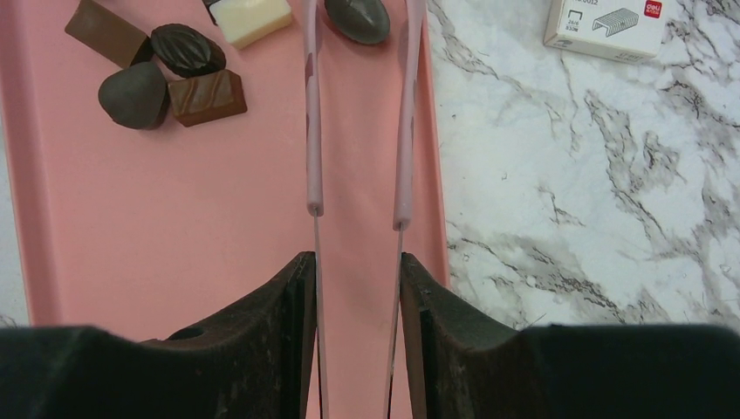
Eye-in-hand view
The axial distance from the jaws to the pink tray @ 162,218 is 4.9 cm.
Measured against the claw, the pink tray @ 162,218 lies left.
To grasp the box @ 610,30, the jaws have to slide right.
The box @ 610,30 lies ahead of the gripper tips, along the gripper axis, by 11.5 cm.
